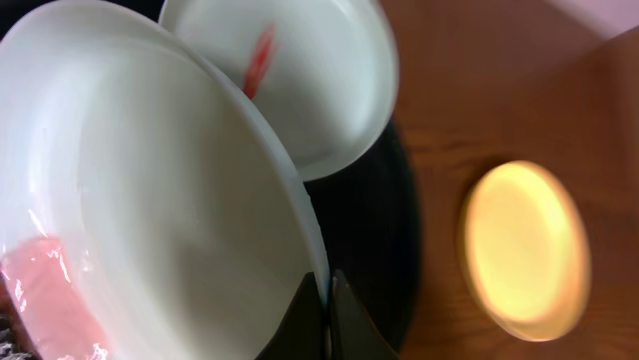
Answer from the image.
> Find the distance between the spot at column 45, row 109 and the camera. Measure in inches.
5 inches
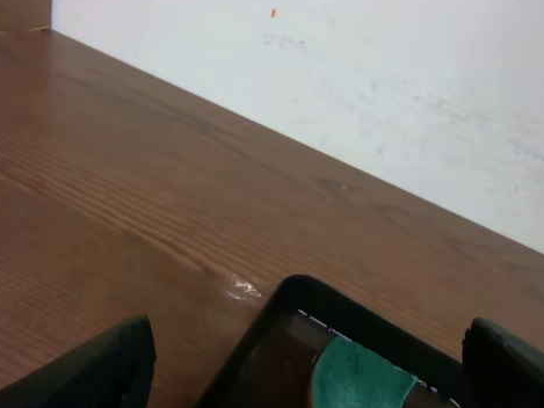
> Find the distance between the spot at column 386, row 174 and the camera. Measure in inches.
24 inches
